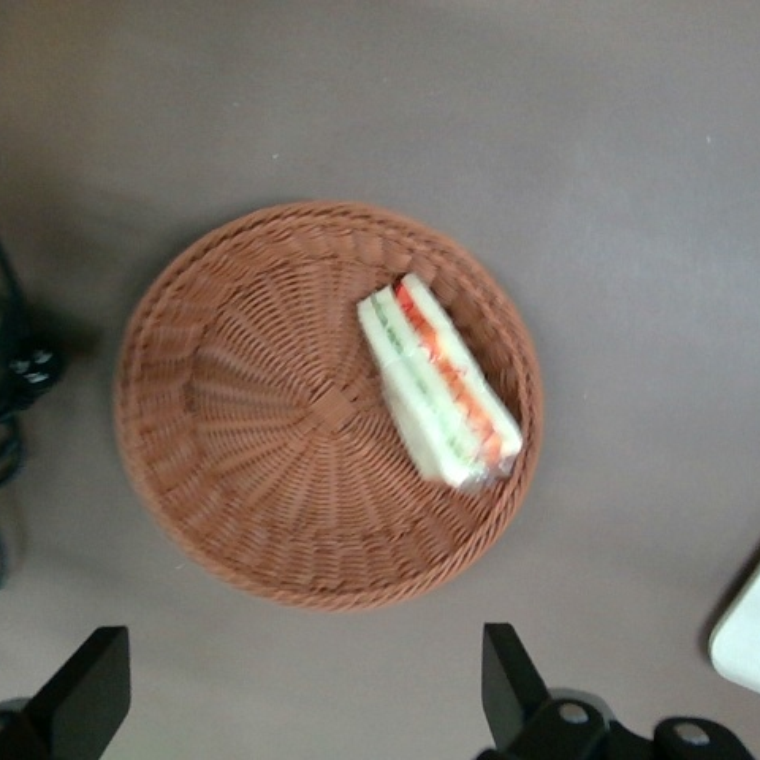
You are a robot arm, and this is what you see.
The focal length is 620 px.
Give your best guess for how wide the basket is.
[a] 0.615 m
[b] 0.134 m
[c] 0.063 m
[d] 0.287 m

d

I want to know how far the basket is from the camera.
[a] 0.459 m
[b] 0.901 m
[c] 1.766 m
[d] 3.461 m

a

